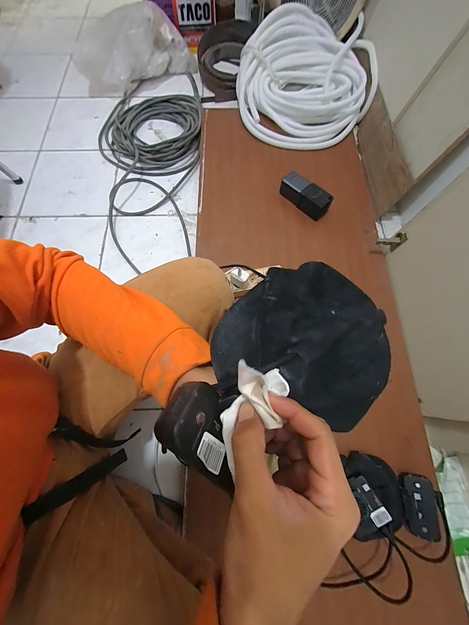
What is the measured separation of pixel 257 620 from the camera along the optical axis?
118 mm

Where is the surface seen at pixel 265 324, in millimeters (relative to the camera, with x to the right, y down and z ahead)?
(25, 10, 183)

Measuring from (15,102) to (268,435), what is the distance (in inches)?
64.23

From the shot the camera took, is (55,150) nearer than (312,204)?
No

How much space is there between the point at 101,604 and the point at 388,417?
58.7 centimetres

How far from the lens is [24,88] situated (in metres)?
1.031

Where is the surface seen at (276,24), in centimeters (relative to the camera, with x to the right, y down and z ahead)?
(14.3, -98.8, 81.0)

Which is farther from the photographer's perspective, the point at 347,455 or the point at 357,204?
the point at 357,204

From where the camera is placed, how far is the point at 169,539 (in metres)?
0.314

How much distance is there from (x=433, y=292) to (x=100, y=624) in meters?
0.794

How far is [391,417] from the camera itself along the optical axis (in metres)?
0.546

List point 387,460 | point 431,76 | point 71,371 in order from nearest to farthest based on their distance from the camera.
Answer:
point 71,371 → point 387,460 → point 431,76

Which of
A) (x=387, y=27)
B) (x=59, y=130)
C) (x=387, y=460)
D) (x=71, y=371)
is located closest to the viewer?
(x=71, y=371)

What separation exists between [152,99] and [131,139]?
9.85 inches

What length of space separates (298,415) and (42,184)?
1120 mm

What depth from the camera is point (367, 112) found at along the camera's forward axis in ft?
2.667

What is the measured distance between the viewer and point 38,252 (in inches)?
10.15

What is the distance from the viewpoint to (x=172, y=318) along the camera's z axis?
9.82 inches

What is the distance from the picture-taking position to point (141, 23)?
89.2 centimetres

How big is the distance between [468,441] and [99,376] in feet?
2.308

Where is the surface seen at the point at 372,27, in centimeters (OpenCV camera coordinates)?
(49.3, -101.9, 84.9)

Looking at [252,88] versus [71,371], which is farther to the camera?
[252,88]

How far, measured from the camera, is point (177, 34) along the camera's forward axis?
38.50 inches
